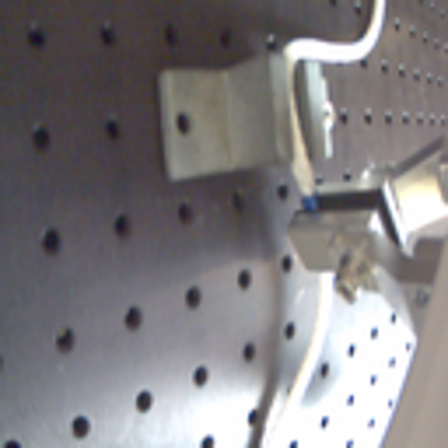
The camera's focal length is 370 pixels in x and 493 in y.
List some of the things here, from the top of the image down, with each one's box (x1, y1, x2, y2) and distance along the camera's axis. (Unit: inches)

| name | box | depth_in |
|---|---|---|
| white cable | [284, 0, 385, 196] | 6.4 |
| silver metal block | [161, 56, 294, 182] | 5.3 |

